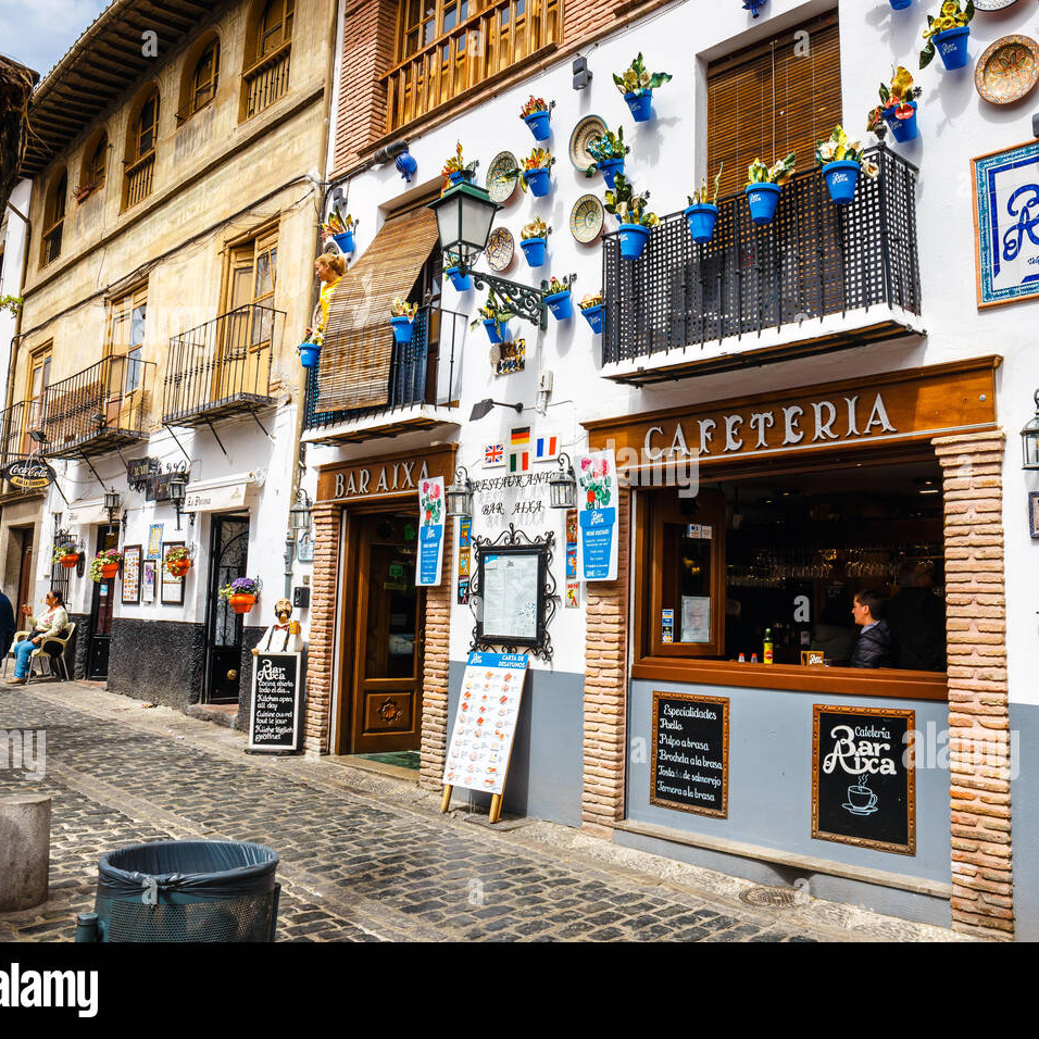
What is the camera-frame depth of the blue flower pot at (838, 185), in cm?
596.1
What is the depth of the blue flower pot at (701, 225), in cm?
677.7
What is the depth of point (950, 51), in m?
5.965
